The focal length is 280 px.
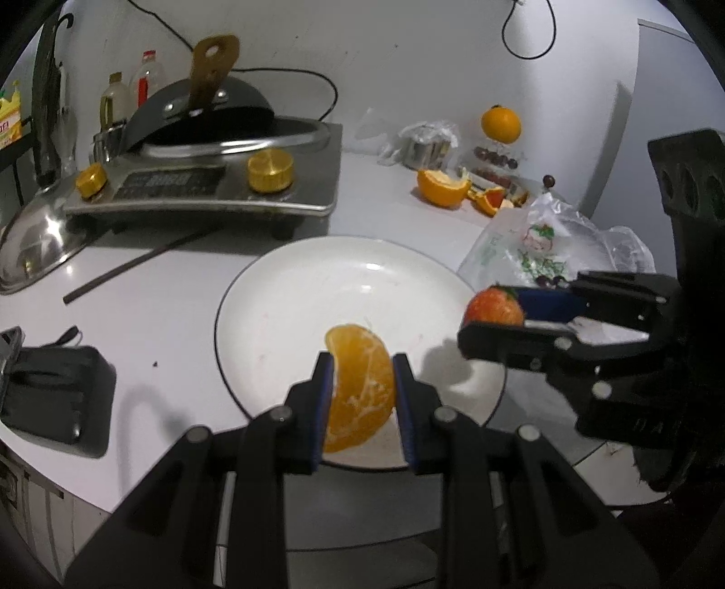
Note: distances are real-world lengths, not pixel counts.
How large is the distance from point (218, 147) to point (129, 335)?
204 millimetres

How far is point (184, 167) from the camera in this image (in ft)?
0.696

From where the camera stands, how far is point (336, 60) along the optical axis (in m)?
0.460

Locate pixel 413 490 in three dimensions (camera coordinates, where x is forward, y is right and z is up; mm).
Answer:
(120, 28, -106)

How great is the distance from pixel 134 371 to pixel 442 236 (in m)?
0.354

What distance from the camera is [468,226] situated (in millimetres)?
387

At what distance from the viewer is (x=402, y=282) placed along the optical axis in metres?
0.231

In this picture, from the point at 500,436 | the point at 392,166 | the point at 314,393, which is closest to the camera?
the point at 500,436

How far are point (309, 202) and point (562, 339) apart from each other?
0.191 m

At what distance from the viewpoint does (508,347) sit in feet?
0.329

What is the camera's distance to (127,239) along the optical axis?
9.20 inches

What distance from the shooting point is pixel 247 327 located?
0.164m

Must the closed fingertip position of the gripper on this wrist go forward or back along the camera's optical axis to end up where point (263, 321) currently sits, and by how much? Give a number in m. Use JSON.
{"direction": "forward", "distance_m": 0.047}

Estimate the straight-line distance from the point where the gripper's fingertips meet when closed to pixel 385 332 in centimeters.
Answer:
6.7

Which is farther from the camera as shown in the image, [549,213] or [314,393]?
[549,213]

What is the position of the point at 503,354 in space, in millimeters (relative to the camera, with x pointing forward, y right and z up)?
(102, 59, -26)

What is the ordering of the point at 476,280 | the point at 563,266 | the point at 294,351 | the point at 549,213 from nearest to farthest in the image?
the point at 294,351
the point at 476,280
the point at 549,213
the point at 563,266

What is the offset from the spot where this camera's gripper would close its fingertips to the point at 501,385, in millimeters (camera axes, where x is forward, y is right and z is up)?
(10, 82, -19)

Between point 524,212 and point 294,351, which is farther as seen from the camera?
point 524,212

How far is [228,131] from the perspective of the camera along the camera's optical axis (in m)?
0.275

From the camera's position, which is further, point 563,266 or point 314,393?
point 563,266

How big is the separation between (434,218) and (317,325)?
273 millimetres

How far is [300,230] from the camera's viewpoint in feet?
0.963

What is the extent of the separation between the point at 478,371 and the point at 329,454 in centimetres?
11.0

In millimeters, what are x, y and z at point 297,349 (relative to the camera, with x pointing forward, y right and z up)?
(171, -40, -36)

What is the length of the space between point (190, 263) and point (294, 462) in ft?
0.745

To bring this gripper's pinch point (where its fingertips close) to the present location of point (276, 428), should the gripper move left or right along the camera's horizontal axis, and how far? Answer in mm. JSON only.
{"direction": "left", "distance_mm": 24}
